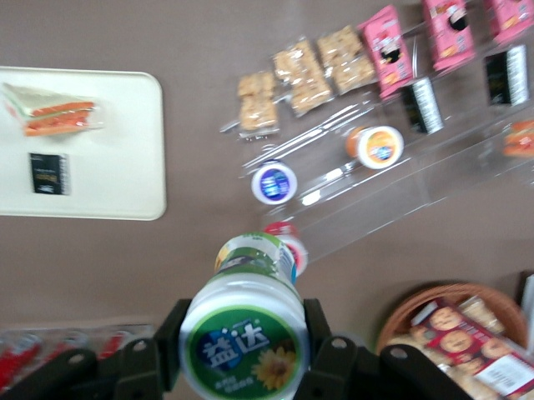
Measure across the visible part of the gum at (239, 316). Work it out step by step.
Physical size: about 4.7 cm
Opposite edges: (184, 316), (304, 316)
Size in the image = 304 - 184 = 120 px
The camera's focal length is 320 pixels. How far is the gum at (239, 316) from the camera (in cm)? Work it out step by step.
Distance from the camera = focal length * physical size / size in the image = 320 * 4.7 / 120 = 12.5 cm
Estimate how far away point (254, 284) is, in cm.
13.0
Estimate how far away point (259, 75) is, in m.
0.538
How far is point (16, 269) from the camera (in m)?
0.638
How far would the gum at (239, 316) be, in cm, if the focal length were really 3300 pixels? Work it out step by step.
Distance from the camera = focal length * physical size / size in the image = 3300 * 4.7 / 120 = 129.2 cm
